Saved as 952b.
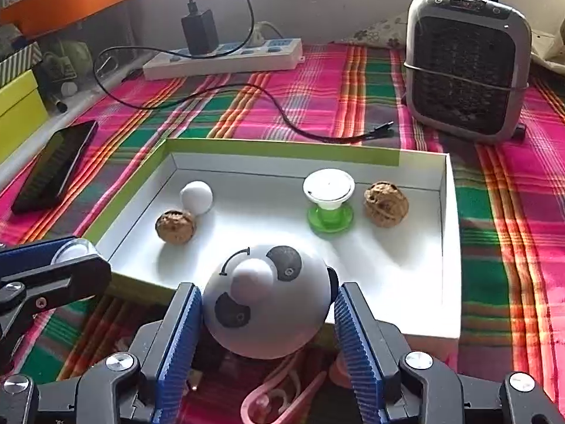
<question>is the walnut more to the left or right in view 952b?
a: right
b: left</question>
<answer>a</answer>
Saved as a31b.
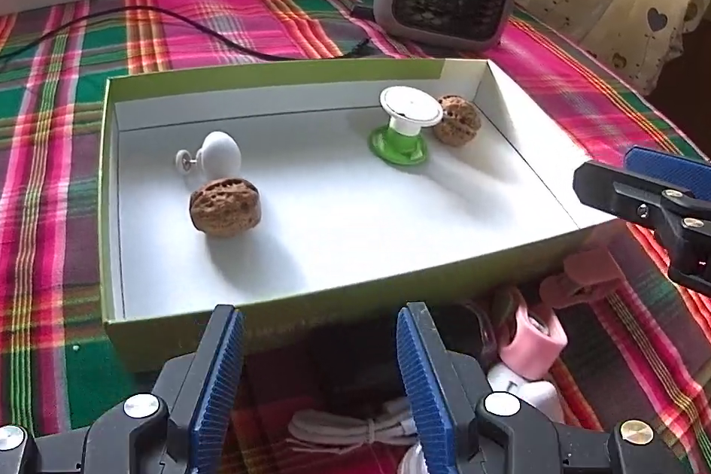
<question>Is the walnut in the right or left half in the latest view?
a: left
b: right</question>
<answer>a</answer>
